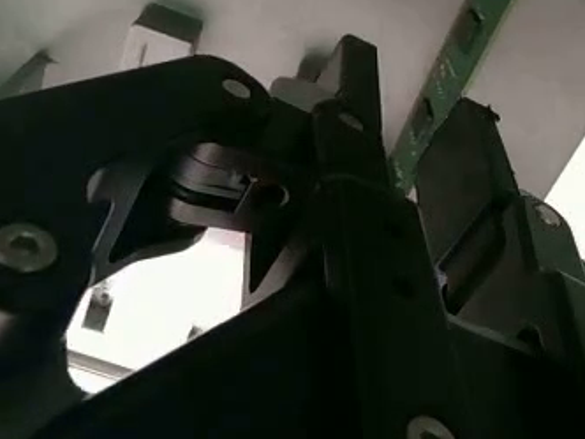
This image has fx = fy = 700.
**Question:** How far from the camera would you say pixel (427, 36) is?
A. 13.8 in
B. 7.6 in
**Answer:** B

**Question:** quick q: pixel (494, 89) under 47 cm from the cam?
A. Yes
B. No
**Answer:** A

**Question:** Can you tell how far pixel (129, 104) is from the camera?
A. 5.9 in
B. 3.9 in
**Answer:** B

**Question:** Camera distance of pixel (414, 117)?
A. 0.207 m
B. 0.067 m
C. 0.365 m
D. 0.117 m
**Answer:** A

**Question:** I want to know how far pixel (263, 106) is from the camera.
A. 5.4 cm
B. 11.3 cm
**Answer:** B

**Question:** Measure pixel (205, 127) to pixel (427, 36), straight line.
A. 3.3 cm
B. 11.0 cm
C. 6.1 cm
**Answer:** B

